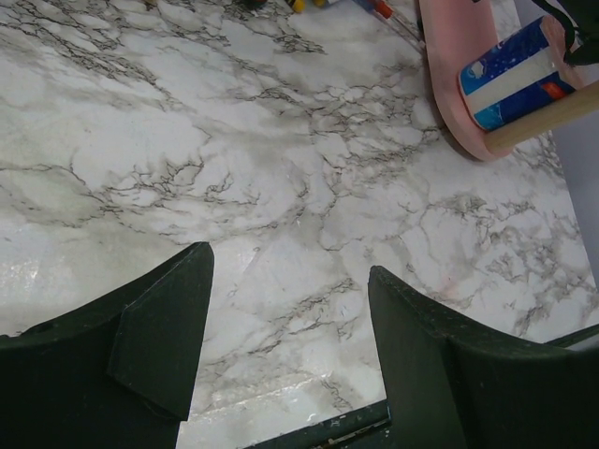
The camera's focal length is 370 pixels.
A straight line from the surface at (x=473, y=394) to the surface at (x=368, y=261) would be 321 millimetres long.
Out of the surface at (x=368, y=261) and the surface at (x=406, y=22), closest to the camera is the surface at (x=368, y=261).
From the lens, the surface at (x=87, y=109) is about 268 millimetres away.
